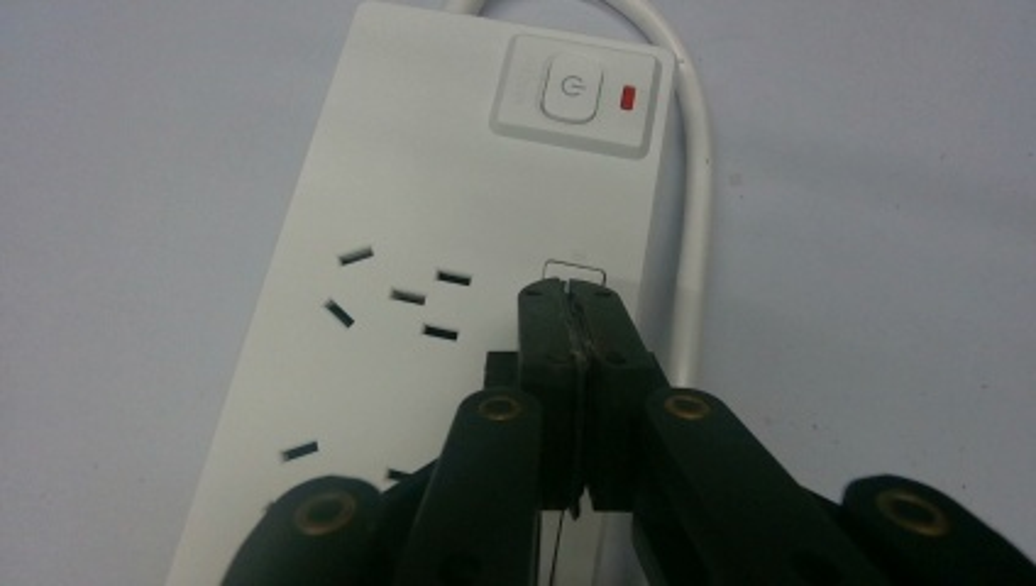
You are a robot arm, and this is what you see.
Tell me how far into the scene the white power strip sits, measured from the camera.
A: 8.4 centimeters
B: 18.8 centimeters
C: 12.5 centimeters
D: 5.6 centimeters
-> C: 12.5 centimeters
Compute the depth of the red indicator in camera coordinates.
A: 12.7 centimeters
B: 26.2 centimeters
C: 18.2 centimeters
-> A: 12.7 centimeters
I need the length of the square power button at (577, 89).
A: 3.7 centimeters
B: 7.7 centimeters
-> A: 3.7 centimeters
